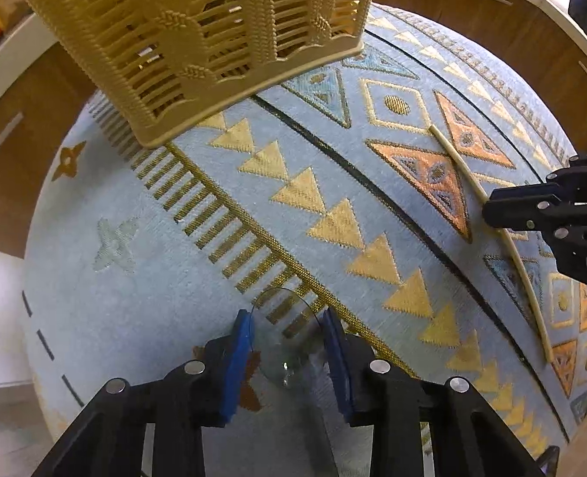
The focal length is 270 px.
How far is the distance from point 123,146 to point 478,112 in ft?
0.897

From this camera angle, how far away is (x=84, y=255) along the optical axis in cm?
13.6

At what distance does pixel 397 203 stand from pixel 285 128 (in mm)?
80

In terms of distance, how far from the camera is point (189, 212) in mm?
141

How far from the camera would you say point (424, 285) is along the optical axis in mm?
131

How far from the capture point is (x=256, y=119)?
155 millimetres

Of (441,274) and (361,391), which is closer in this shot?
(361,391)

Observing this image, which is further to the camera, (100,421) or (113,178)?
(113,178)

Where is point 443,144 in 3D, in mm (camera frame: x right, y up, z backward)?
(102, 65, -152)

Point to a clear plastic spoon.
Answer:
(289, 346)

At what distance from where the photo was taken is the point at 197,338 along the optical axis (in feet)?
0.410

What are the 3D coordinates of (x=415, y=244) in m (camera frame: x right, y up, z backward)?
(0.067, -0.003, -0.136)

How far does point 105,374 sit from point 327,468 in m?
0.143

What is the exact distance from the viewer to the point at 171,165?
14.8 centimetres

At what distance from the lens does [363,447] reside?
0.109m

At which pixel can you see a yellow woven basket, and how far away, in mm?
(202,38), 102 mm

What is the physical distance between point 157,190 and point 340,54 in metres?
0.162

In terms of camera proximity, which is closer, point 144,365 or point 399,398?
point 399,398

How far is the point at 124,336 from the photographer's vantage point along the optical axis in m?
0.124
